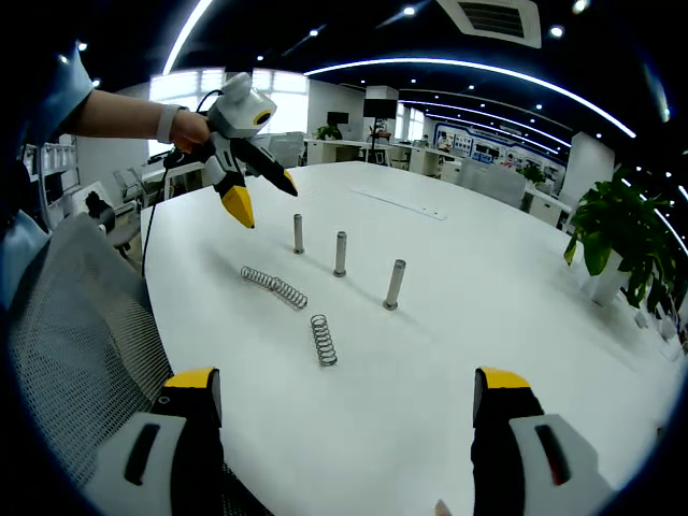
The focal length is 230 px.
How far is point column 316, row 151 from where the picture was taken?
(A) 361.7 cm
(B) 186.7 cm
A
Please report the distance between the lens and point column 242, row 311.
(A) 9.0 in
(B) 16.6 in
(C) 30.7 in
A
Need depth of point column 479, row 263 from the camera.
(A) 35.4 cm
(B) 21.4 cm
A
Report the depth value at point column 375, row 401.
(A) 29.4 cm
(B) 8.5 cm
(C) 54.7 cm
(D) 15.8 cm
D
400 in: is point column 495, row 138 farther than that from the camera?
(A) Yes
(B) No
B
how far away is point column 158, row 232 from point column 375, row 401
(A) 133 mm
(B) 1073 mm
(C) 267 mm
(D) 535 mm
D
